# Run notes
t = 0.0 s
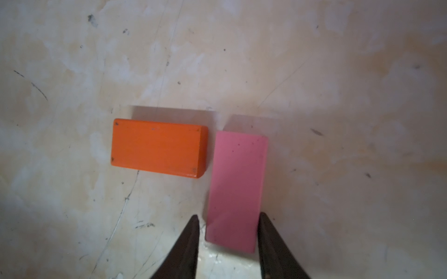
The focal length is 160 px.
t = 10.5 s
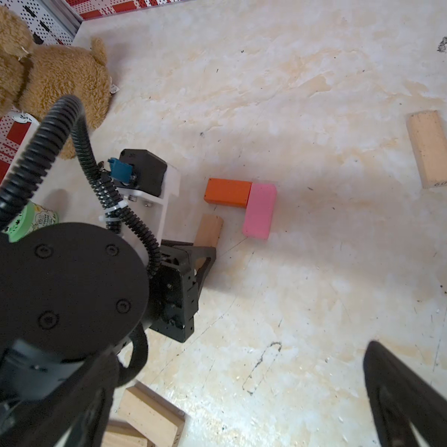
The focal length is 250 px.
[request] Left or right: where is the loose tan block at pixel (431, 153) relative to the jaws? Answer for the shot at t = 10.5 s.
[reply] right
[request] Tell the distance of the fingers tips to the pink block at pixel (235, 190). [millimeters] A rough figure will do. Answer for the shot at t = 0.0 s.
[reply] 26
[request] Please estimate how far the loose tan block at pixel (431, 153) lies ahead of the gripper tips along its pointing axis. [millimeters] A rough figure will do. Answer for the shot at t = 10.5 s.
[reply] 189
